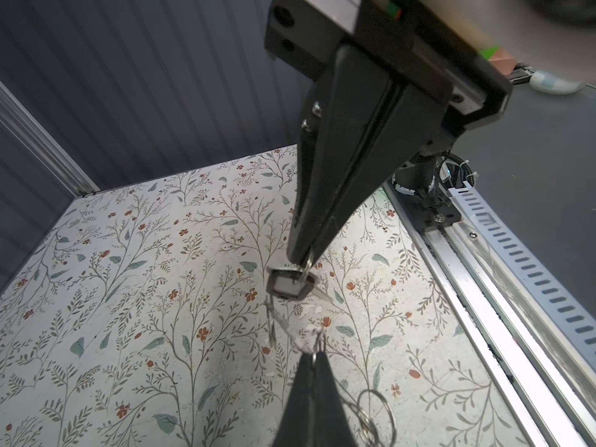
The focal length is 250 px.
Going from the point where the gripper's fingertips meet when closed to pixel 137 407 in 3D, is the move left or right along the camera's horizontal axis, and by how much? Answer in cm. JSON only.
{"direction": "left", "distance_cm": 18.8}

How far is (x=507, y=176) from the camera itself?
0.412m

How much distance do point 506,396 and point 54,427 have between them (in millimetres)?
490

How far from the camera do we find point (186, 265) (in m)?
0.430

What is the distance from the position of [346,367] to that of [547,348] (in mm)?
208

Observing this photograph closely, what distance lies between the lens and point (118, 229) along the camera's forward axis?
1.764 feet

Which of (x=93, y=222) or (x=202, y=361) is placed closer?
(x=202, y=361)

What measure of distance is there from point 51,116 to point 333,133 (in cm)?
79.4

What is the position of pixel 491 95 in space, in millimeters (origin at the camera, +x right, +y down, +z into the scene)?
(81, -50, 100)

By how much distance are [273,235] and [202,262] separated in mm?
124

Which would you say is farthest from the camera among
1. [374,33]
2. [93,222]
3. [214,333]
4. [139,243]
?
[93,222]

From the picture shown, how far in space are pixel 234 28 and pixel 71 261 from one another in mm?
532

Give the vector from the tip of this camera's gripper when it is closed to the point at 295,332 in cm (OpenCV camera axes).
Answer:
(-0.7, 7.7, 22.2)

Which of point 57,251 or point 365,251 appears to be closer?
point 365,251

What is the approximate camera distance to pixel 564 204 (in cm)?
35.1

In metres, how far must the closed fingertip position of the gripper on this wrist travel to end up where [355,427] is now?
0.206

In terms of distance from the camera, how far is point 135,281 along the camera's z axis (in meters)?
0.430

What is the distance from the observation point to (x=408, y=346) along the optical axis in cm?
27.6

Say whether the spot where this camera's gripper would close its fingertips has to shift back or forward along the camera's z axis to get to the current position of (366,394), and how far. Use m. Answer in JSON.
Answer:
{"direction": "forward", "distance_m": 0.162}

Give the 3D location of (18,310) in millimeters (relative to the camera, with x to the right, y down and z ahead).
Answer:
(-463, 135, 442)

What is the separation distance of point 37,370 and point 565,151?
0.887 metres

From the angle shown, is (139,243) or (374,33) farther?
(139,243)

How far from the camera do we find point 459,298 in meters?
0.305

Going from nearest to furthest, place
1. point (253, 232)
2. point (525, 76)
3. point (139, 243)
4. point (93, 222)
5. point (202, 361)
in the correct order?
point (202, 361) → point (253, 232) → point (139, 243) → point (93, 222) → point (525, 76)

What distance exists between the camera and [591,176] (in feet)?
1.229

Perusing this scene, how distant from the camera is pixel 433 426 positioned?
0.746 ft

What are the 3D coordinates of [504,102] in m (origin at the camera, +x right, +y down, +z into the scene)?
(0.085, -0.046, 0.098)
